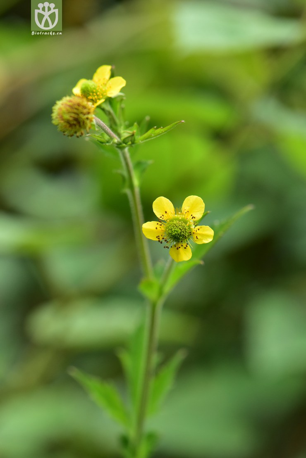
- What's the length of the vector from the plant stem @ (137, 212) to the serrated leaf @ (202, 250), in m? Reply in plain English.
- Looks like 0.019 m.
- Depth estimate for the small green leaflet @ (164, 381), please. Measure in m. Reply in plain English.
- I'd estimate 0.191 m.
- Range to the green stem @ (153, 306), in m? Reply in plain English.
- Somewhere near 0.177 m.
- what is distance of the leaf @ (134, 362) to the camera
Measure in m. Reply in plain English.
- 0.196 m from the camera.
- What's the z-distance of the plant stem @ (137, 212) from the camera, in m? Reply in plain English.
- 0.168 m or so.
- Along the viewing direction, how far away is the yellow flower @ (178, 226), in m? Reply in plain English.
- Approximately 0.163 m.
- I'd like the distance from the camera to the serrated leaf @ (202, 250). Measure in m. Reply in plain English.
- That's 0.174 m.
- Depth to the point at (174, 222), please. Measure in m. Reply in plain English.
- Depth: 0.164 m.
